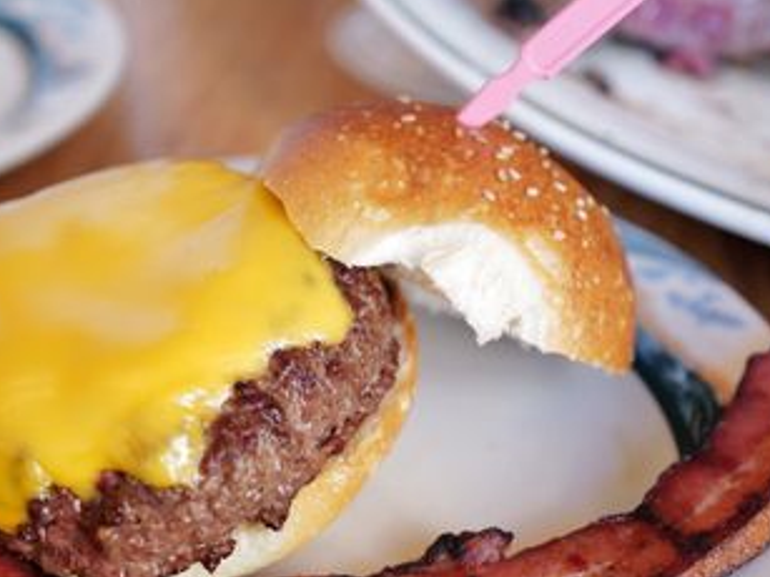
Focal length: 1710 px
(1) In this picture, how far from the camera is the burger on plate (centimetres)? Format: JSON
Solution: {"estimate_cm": 37.2}
